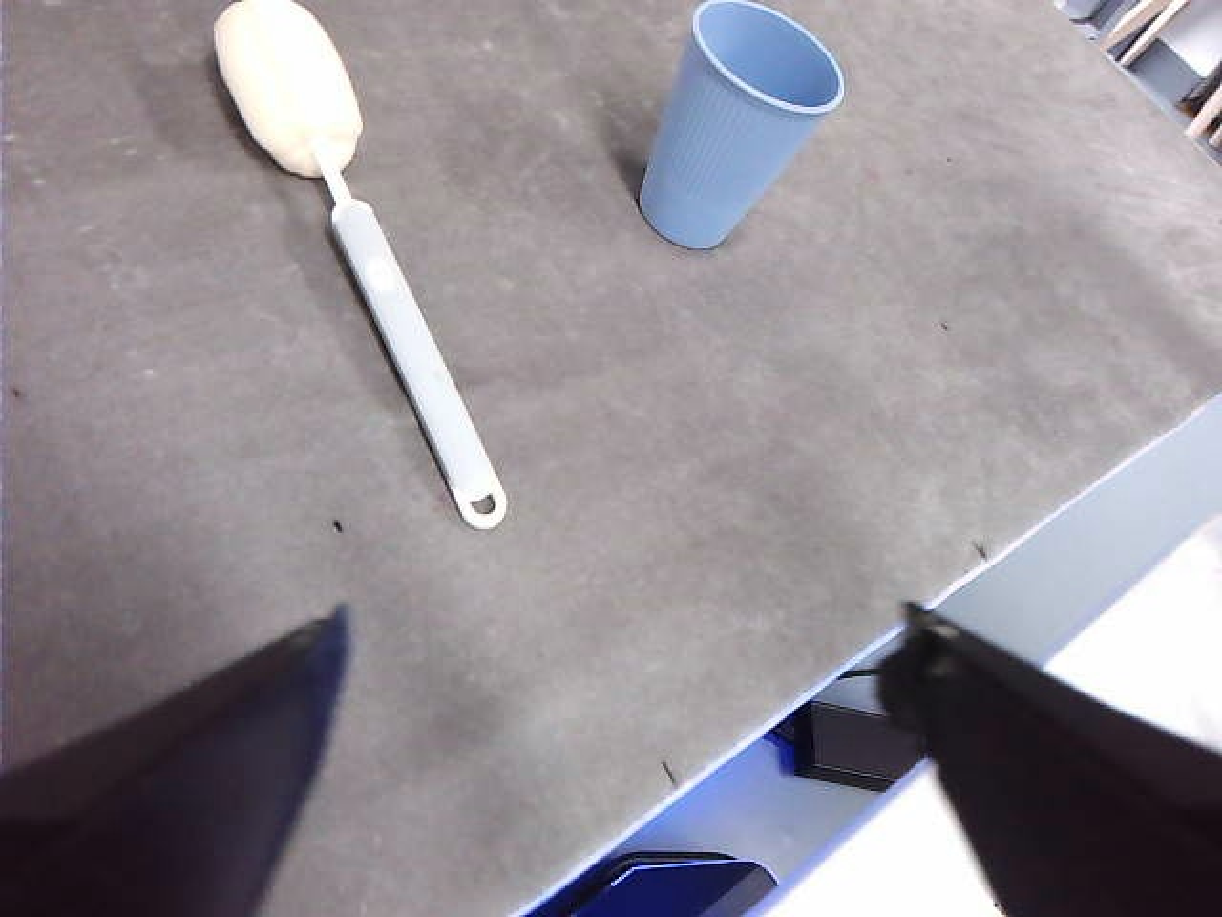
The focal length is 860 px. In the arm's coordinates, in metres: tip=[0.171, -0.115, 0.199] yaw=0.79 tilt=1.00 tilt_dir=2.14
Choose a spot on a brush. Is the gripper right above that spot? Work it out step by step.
Brush: pixel (373, 268)
Where the gripper would land: (434, 866)
Error right in the image: about -0.058 m
Error up in the image: about 0.235 m
Image right, in the arm's axes = (cos(yaw), sin(yaw)) = (cos(0.79), sin(0.79)) = (0.704, 0.710)
Image up, in the arm's axes = (-sin(yaw), cos(yaw)) = (-0.710, 0.704)
Move = error right * image right + error up * image up = -0.058 * (0.704, 0.710) + 0.235 * (-0.710, 0.704) = (-0.208, 0.124) m
New position = tip + move = (0.171, -0.115) + (-0.208, 0.124) = (-0.037, 0.009) m
Distance to move = sqrt((-0.208)^2 + 0.124^2) = 0.242 m
Lined up (within 0.02 m)? 0.242 >= 0.02, so no
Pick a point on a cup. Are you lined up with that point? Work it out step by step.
Cup: pixel (736, 125)
Where the gripper would land: (434, 866)
Error right in the image: about 0.095 m
Error up in the image: about 0.321 m
Image right, in the arm's axes = (cos(yaw), sin(yaw)) = (cos(0.79), sin(0.79)) = (0.704, 0.710)
Image up, in the arm's axes = (-sin(yaw), cos(yaw)) = (-0.710, 0.704)
Move = error right * image right + error up * image up = 0.095 * (0.704, 0.710) + 0.321 * (-0.710, 0.704) = (-0.161, 0.293) m
New position = tip + move = (0.171, -0.115) + (-0.161, 0.293) = (0.010, 0.178) m
Distance to move = sqrt((-0.161)^2 + 0.293^2) = 0.334 m
Lined up (within 0.02 m)? 0.334 >= 0.02, so no
